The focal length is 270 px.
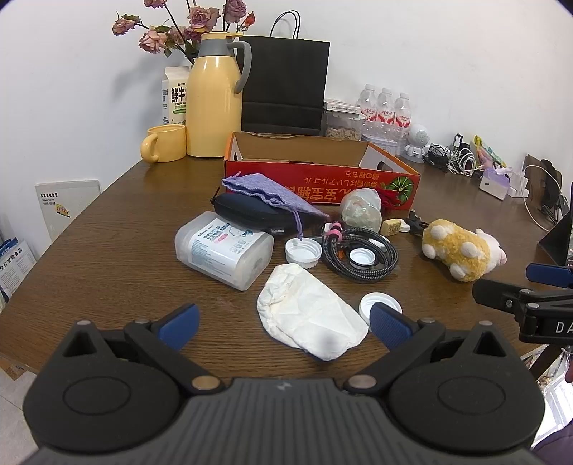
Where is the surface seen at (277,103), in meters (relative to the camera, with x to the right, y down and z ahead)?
(-0.021, -0.376, 0.673)

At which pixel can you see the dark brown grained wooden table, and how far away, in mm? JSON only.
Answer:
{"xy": [107, 250], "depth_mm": 281}

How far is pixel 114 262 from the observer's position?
266 millimetres

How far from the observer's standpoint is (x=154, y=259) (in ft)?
0.917

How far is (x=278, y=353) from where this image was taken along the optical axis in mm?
199

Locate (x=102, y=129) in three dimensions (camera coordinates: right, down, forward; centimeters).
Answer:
(-66.3, -40.1, 74.9)

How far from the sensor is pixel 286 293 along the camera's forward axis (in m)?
0.245

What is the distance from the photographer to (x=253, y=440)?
0.041 metres

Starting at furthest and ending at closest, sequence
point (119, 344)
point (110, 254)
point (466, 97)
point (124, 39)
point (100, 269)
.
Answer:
point (466, 97) > point (124, 39) > point (110, 254) > point (100, 269) > point (119, 344)

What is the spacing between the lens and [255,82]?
0.641 metres

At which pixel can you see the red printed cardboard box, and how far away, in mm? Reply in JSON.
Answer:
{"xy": [322, 179], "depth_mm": 393}

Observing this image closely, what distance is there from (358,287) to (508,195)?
2.830 feet

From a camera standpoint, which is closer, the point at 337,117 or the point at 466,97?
the point at 337,117

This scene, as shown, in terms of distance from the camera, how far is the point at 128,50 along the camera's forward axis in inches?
24.00

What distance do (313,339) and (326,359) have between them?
20mm

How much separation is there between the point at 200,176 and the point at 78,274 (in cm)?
31.6

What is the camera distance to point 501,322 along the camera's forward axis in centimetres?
22.9

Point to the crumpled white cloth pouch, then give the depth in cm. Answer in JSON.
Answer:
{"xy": [308, 315], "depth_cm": 22.3}

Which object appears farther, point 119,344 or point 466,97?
point 466,97

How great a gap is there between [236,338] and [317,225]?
19.4 cm
